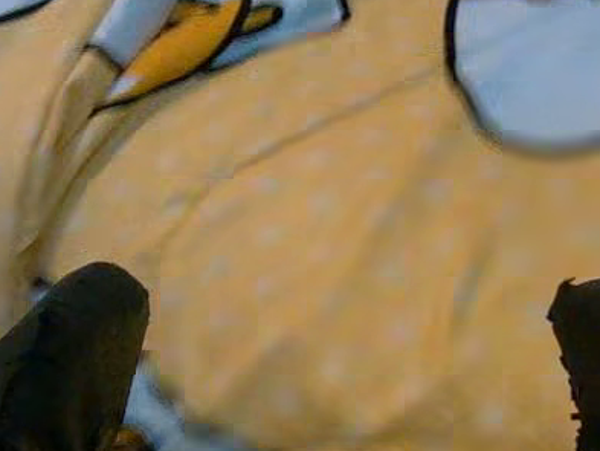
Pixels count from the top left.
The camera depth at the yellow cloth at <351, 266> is 228 millimeters.
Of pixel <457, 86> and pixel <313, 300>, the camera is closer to pixel <313, 300>.
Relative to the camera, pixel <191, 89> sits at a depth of 299 millimeters.
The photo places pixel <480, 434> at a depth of 189 millimeters.
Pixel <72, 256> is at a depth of 269 millimeters.
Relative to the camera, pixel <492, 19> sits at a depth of 289 millimeters.
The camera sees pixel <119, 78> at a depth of 300 millimeters.
